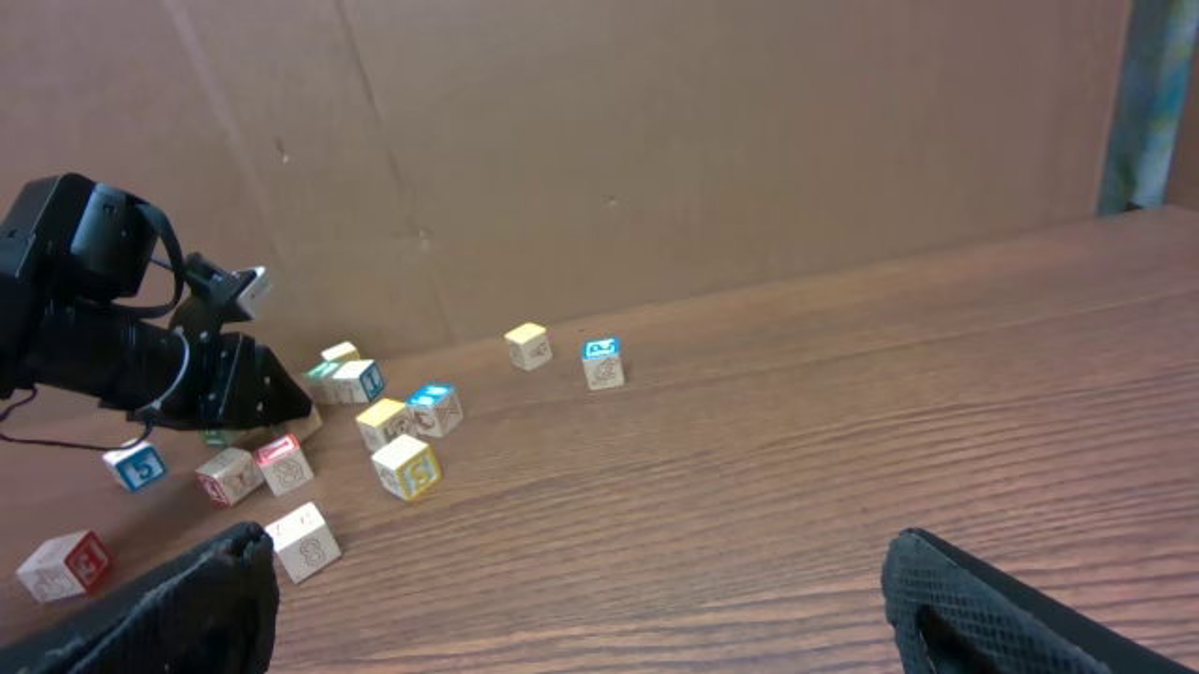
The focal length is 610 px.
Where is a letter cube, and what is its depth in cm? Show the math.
Pixel: (231, 478)
Opposite edges: (206, 491), (253, 460)
Apparent size = sqrt((253 - 206)^2 + (491 - 460)^2) = 56 px
Real size ≈ 4.0 cm
Depth = focal length * real size / apparent size = 610 * 4.0 / 56 = 43.6 cm
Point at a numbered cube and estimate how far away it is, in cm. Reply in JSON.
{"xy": [64, 570], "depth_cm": 39.0}
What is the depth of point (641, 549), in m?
0.33
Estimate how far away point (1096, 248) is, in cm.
52.9
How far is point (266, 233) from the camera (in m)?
0.60
